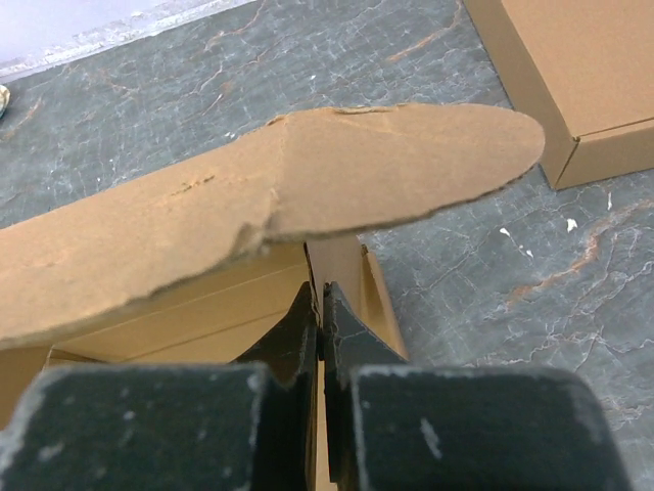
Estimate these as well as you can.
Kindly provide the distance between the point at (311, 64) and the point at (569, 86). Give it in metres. 0.262 meters.
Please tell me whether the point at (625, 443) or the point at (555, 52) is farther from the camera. The point at (555, 52).
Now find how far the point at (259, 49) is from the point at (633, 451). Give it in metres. 0.498 meters.
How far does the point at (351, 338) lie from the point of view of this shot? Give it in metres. 0.092 meters.
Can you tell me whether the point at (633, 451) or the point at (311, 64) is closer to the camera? The point at (633, 451).
